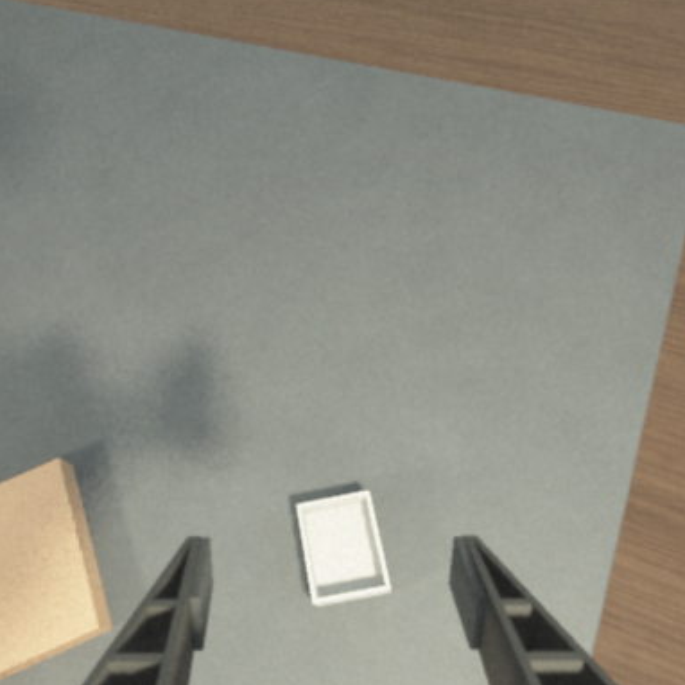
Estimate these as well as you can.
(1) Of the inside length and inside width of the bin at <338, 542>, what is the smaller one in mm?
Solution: 55
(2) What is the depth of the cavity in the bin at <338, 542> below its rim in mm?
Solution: 30
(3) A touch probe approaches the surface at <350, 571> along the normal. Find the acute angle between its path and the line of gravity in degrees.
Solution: 0
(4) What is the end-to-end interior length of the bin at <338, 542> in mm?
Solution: 71
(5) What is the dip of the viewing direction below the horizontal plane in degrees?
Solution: 64
